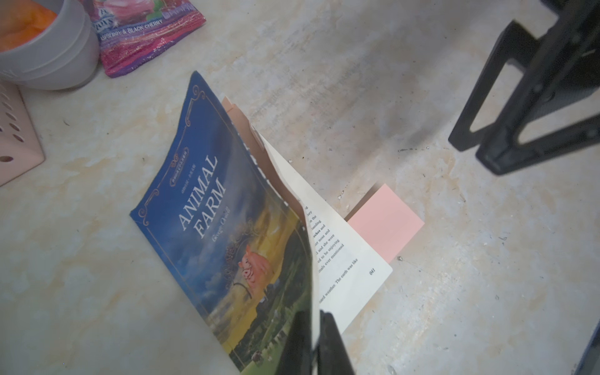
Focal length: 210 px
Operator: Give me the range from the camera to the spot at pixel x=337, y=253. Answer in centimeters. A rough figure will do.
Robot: 19 cm
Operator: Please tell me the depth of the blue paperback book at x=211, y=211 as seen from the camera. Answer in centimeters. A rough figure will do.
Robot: 16 cm
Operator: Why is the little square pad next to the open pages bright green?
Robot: It's pink, not green.
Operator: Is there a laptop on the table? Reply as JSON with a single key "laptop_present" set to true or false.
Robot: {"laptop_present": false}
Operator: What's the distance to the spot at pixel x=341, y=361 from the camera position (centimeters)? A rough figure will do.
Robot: 6 cm
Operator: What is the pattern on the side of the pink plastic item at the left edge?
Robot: Rows of small holes
